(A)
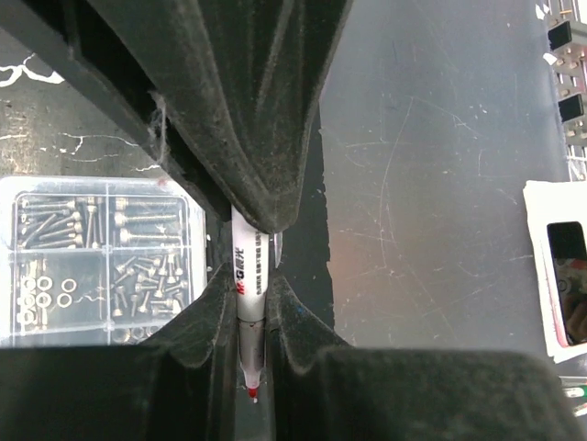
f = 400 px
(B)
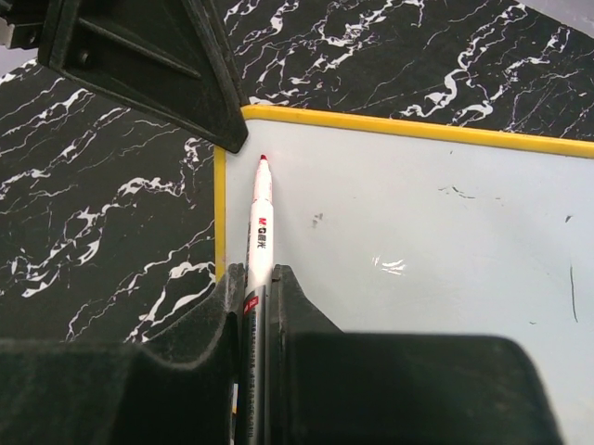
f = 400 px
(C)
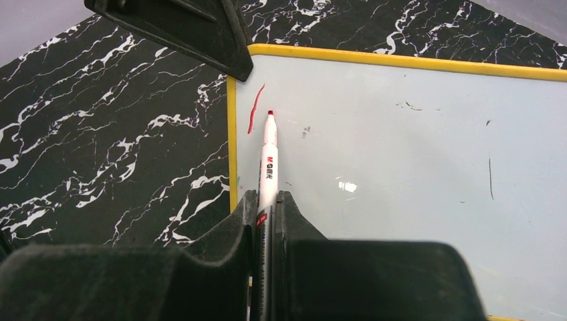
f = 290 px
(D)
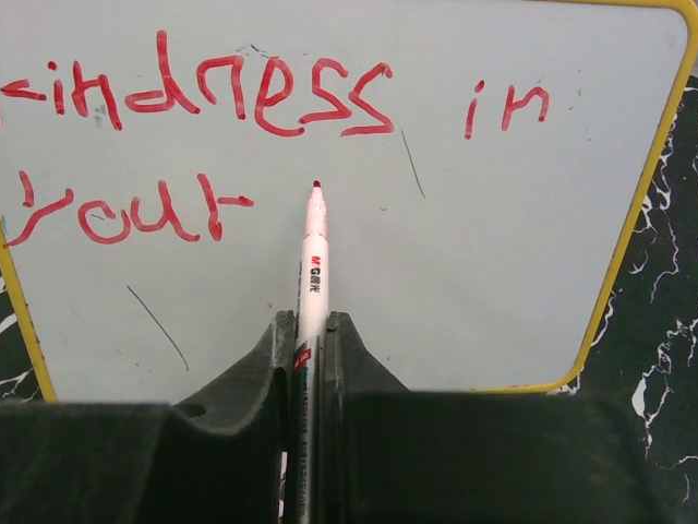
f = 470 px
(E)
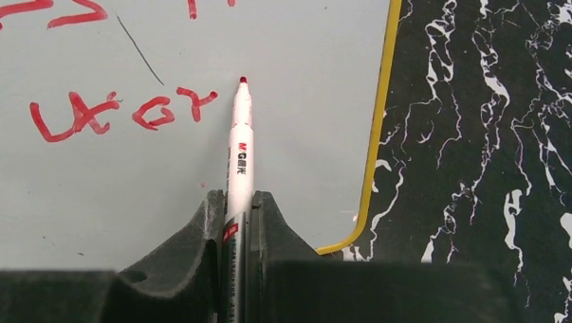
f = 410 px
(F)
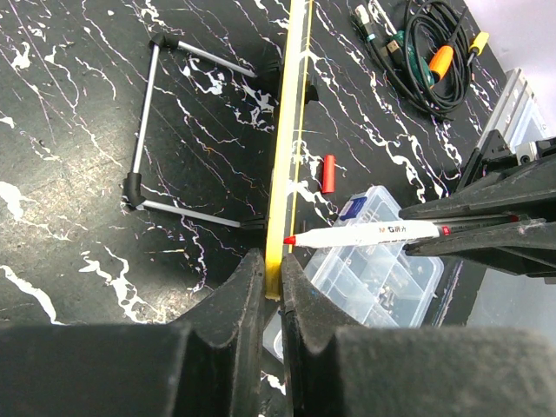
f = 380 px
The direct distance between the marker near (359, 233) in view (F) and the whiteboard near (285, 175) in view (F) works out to 44 millimeters.
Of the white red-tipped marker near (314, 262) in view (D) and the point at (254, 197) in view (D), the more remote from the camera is the point at (254, 197) in view (D).
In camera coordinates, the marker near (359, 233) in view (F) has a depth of 160 millimeters.
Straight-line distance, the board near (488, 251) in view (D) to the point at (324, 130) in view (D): 99 millimeters.
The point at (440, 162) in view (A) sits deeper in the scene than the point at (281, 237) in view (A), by 105 millimeters.
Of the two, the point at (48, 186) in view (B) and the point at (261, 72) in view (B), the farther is the point at (261, 72) in view (B).
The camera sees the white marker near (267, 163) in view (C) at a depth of 154 millimeters.
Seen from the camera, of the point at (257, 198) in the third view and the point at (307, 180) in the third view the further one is the point at (307, 180) in the third view.
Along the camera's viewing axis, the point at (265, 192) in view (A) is 89 millimeters out.
